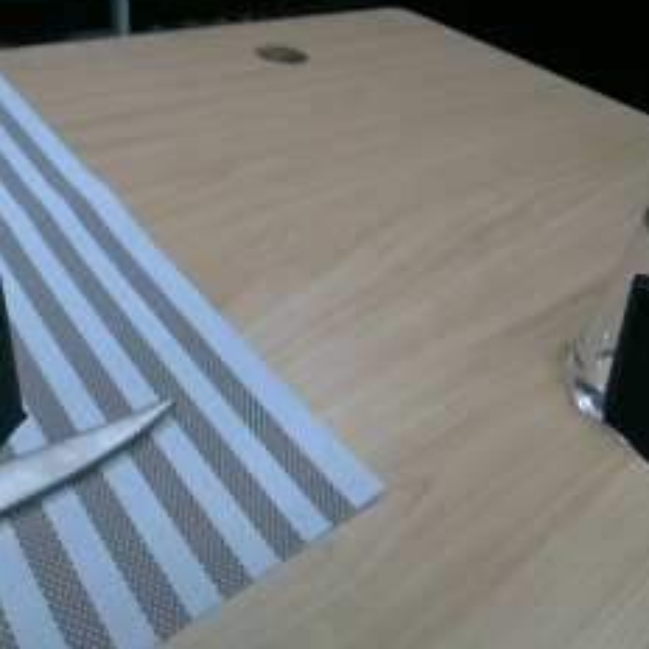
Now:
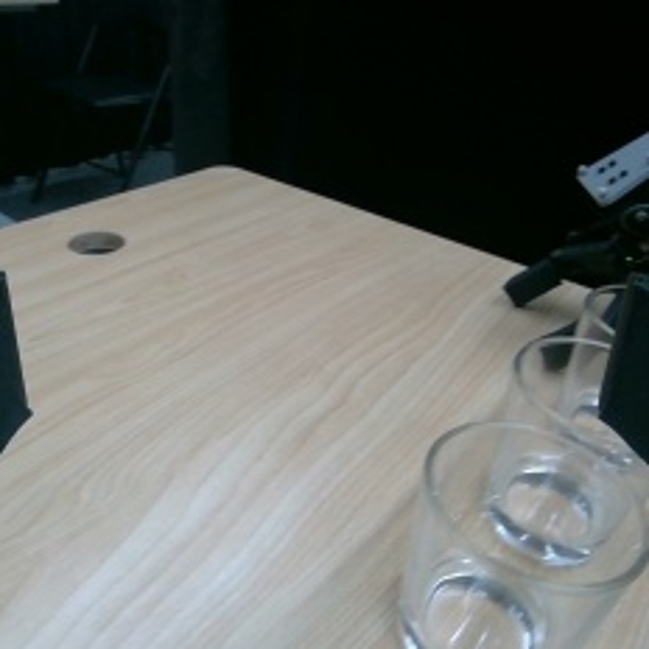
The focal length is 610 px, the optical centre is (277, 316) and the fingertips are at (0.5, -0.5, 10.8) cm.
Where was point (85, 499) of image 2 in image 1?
[291, 239]
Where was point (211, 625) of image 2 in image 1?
[402, 340]
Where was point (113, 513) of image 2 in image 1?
[315, 253]
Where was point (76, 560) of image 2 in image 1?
[288, 277]
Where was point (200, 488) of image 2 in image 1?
[390, 250]
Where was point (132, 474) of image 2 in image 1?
[331, 229]
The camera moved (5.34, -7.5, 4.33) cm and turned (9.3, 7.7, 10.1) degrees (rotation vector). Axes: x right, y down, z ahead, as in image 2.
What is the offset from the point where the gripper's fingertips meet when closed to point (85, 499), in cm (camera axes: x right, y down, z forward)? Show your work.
In image 1: (291, 239)
Lens distortion: small
Without the rotation = (291, 239) rotated by (-9.3, -7.7, -10.1) degrees = (204, 344)
Shift in y = 344 − 499 = -155 px
Pixels from centre = 344 − 316 = 28 px
Depth = (focal length × move down − pixels from centre × move ahead) / shift = (610 × (-7.5) − 28 × 4.33) / (-155) = (-4575 − 121.24) / (-155) = -4696.24 / (-155) = 30.3 cm
Right of the camera = (x − centre x) × depth / focal length = (85 − 277) × 30.3 / 610 = -9.5 cm
Down from the camera = (y − centre y) × depth / focal length = (499 − 316) × 30.3 / 610 = 9.1 cm
From the fingertips = (right, down, depth) − fingertips = (-9.5, 9.1, 30.3) − (0.5, -0.5, 10.8) = (-10.0, 9.6, 19.5) cm
Is that point where the fingertips would close? no
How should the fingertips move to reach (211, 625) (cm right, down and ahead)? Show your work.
In image 1: (402, 340)
Lens distortion: small
Without the rotation = (402, 340) rotated by (-9.3, -7.7, -10.1) degrees = (331, 424)
Shift in y = 424 − 625 = -201 px
Pixels from centre = 424 − 316 = 108 px
Depth = (focal length × move down − pixels from centre × move ahead) / shift = (610 × (-7.5) − 108 × 4.33) / (-201) = (-4575 − 467.64) / (-201) = -5042.64 / (-201) = 25.1 cm
Right of the camera = (x − centre x) × depth / focal length = (211 − 277) × 25.1 / 610 = -2.7 cm
Down from the camera = (y − centre y) × depth / focal length = (625 − 316) × 25.1 / 610 = 12.7 cm
From the fingertips = (right, down, depth) − fingertips = (-2.7, 12.7, 25.1) − (0.5, -0.5, 10.8) = (-3.2, 13.2, 14.3) cm
Is that point where the fingertips would close? no
